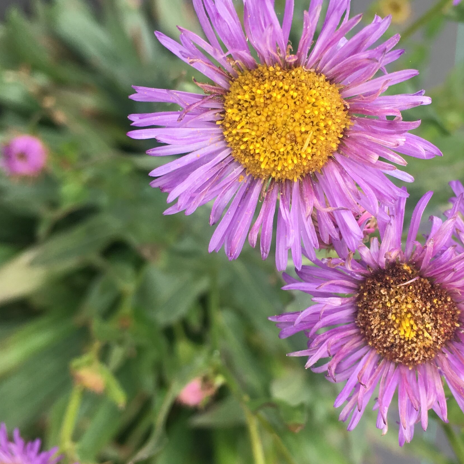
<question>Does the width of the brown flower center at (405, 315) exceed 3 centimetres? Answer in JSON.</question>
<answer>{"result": false}</answer>
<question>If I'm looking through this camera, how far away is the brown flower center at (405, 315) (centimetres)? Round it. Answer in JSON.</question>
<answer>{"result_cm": 13}</answer>
